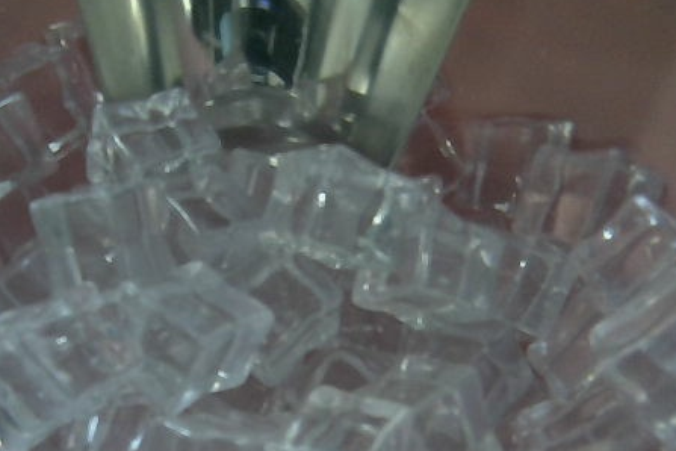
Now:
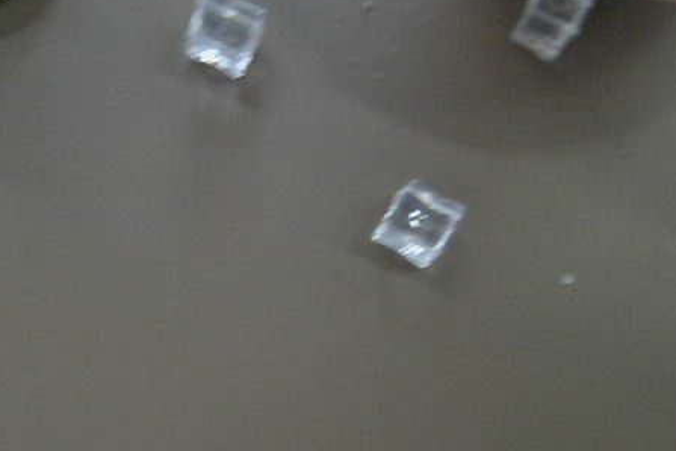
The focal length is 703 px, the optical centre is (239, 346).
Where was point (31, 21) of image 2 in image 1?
out of view
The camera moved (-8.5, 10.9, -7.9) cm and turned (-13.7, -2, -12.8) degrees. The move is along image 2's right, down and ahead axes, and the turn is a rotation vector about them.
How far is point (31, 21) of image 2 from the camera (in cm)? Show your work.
Same point in image 1: out of view, so can't triangulate
Estimated depth: about 28.9 cm
